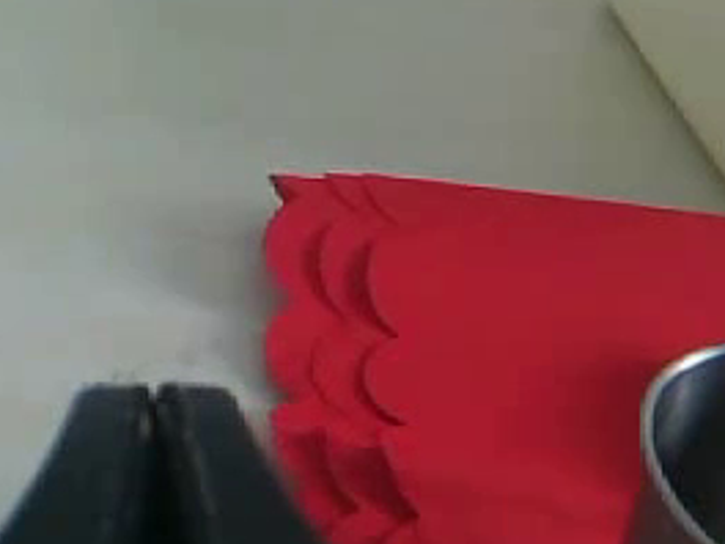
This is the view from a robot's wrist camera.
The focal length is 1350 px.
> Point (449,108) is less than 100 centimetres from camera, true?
Yes
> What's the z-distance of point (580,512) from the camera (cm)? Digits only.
34.3
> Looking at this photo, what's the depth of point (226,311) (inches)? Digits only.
15.9
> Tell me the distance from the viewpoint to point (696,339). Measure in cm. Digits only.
40.6
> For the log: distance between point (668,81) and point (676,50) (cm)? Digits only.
1.3
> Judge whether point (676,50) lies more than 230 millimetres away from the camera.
Yes
